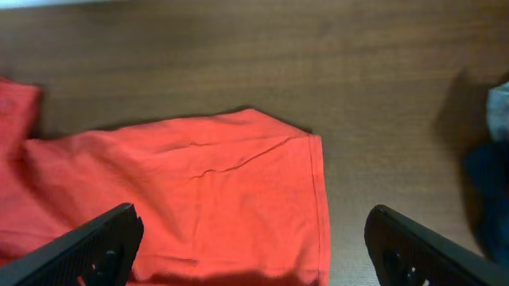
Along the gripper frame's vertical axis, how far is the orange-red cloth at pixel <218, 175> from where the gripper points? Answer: 4.0 in down.
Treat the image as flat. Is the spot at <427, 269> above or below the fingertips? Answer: Below.
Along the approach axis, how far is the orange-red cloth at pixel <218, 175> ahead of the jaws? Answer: About 8.1 in.
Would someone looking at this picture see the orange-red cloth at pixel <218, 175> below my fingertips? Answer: No.
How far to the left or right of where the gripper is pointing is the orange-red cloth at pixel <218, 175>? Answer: 1.7 in to the left.
